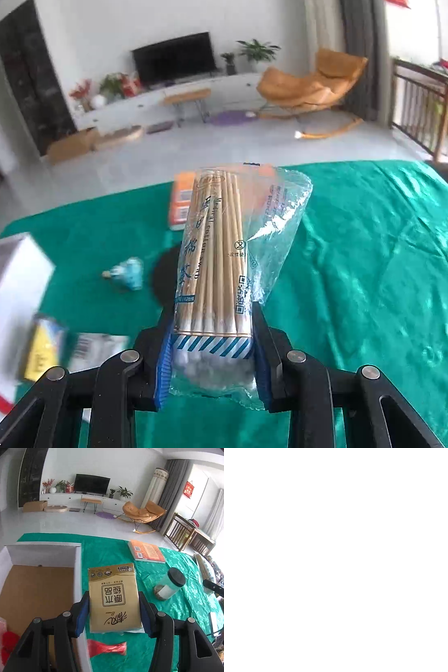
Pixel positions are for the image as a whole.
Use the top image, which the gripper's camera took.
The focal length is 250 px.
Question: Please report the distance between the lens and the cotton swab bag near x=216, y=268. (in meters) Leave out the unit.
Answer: 0.111

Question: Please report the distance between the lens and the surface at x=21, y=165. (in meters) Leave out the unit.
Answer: 3.058

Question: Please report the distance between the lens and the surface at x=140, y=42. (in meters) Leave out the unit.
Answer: 2.127

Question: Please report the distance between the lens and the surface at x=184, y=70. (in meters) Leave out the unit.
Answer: 2.362

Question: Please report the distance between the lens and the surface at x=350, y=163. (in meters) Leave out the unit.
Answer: 0.544

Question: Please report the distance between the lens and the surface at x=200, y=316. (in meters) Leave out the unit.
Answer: 0.096

